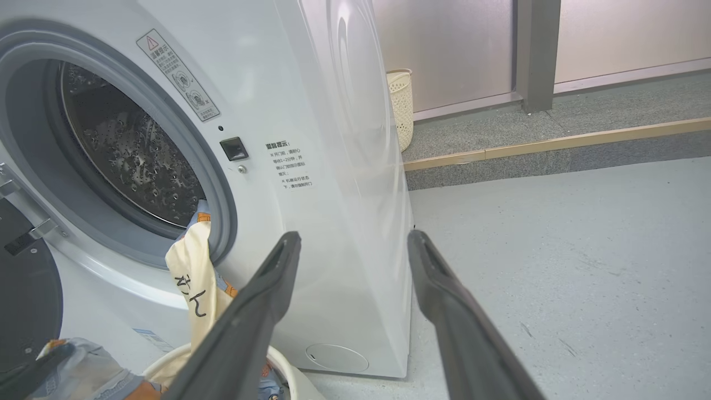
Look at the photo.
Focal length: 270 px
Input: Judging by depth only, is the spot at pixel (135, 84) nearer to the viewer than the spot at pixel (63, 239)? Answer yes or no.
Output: yes
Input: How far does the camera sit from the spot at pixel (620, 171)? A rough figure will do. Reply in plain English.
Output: The spot at pixel (620, 171) sits 80 centimetres from the camera.
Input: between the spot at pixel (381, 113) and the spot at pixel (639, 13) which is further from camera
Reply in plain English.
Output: Comparing the spot at pixel (381, 113) with the spot at pixel (639, 13), the object at greater depth is the spot at pixel (639, 13).
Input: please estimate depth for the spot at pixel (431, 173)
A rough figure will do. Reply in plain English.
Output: The spot at pixel (431, 173) sits 98 centimetres from the camera.
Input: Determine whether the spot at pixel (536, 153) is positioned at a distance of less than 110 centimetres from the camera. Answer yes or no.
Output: yes
